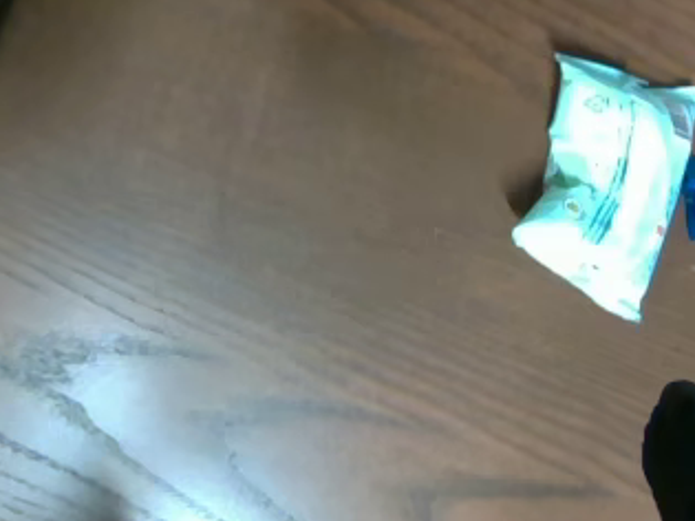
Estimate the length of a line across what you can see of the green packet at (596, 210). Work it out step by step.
Real size ≈ 11.4 cm
Edges: (578, 287), (630, 75)
Size in the image = √((630 - 578)² + (287 - 75)²) = 218 px
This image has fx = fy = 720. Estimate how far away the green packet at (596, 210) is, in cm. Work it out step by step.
Distance from the camera = focal length · real size / size in the image = 720 · 11.4 / 218 = 37.7 cm
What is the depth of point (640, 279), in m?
0.35
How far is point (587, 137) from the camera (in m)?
0.35
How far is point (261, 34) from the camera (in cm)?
36.9
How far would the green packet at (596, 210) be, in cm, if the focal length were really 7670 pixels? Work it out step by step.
Distance from the camera = focal length · real size / size in the image = 7670 · 11.4 / 218 = 401.1 cm
